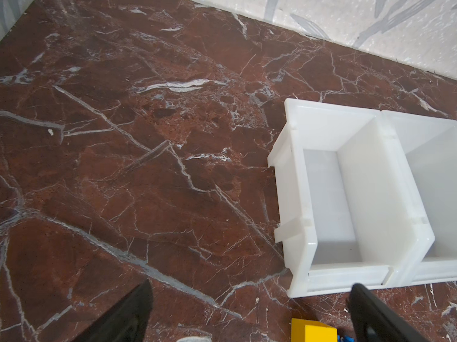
Prompt: Alignment check: must the yellow brick at pixel 314,337 move left or right in the picture to be in line with the fixed gripper?
Response: left

Prompt: If the gripper were moved 88 millimeters forward, would its fingertips pass beyond the yellow brick at pixel 314,337? Reply YES or NO.
Response: YES

